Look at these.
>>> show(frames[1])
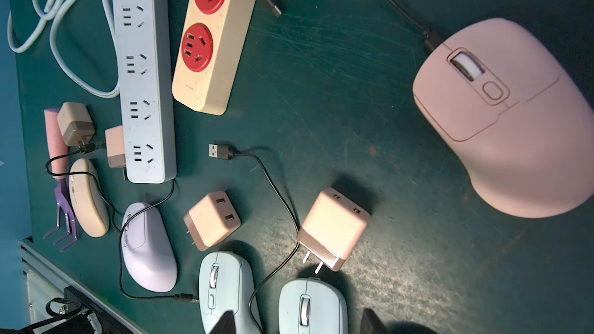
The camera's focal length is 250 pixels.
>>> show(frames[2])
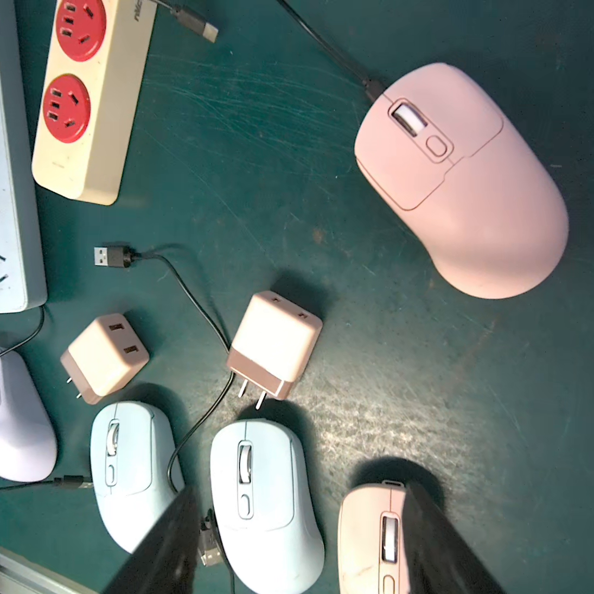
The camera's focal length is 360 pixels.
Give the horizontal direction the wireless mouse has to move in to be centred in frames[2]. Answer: Left.
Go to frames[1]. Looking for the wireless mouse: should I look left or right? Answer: Left.
